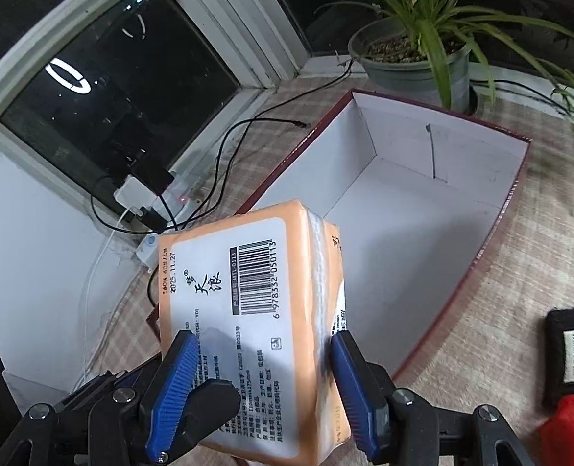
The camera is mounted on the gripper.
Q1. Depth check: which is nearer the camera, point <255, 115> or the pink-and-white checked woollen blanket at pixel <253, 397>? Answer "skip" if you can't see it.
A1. skip

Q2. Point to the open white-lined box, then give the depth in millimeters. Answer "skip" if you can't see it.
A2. <433, 193>, 294 millimetres

